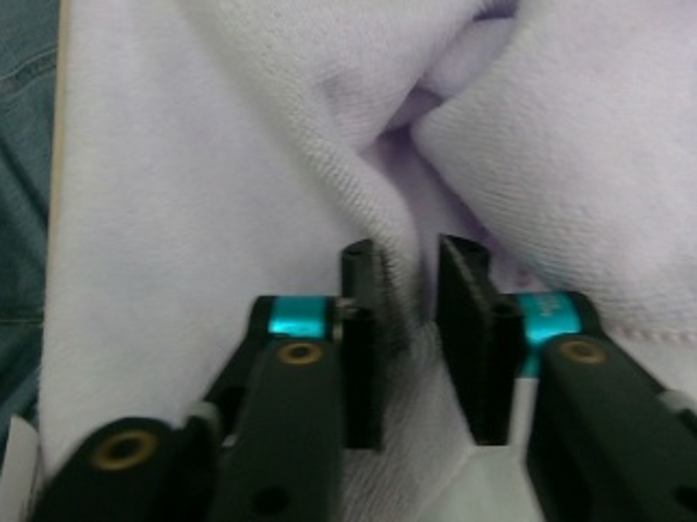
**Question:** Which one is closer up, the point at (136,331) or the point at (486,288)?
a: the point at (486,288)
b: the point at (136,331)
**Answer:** a

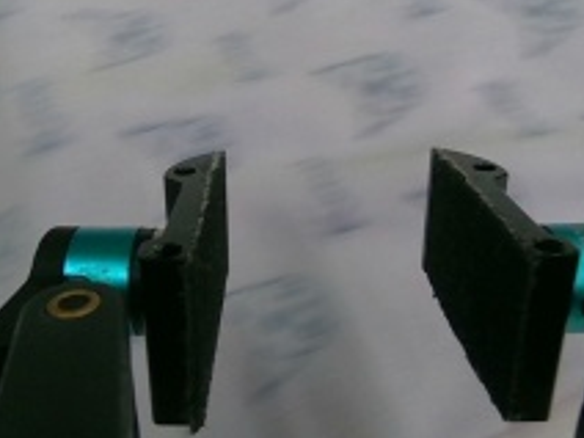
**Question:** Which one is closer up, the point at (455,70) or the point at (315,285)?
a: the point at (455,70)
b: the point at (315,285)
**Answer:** b

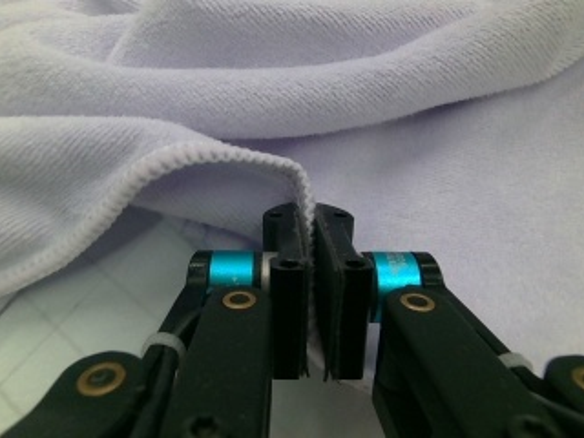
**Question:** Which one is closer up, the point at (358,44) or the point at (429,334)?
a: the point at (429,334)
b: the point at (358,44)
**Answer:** a

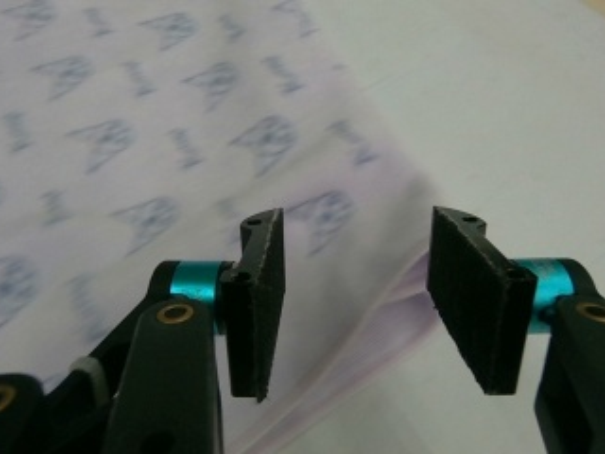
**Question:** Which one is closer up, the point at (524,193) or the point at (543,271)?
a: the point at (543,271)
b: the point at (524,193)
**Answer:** a

